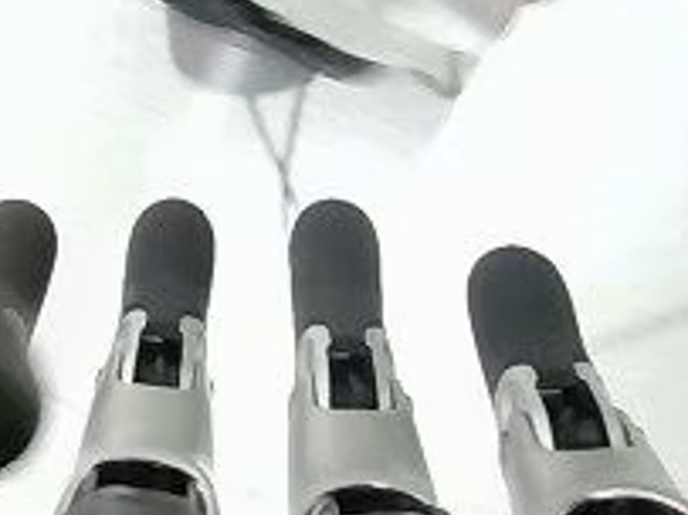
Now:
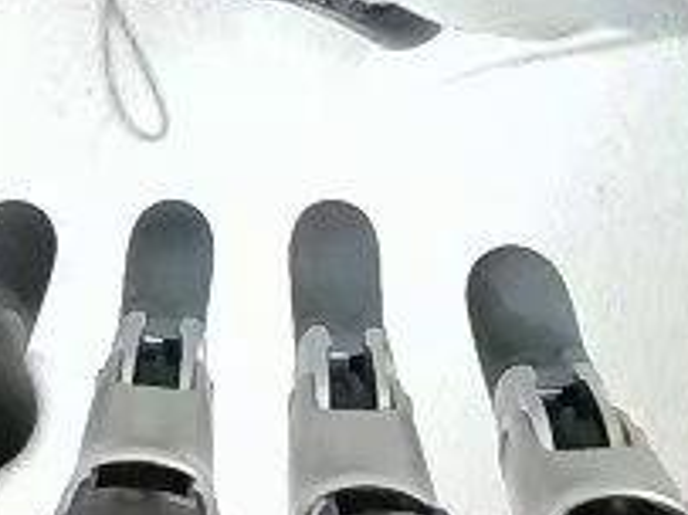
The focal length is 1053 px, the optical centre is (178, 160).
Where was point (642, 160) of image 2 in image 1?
[617, 195]
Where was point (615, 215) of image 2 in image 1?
[588, 250]
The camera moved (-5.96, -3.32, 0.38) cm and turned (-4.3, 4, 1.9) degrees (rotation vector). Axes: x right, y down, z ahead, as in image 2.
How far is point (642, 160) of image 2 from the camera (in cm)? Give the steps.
In image 1: (617, 195)
Lens distortion: too large to triangulate
Depth by eye ≈ 59.8 cm
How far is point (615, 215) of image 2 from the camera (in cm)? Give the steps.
In image 1: (588, 250)
Lens distortion: too large to triangulate
Depth by eye ≈ 59.7 cm
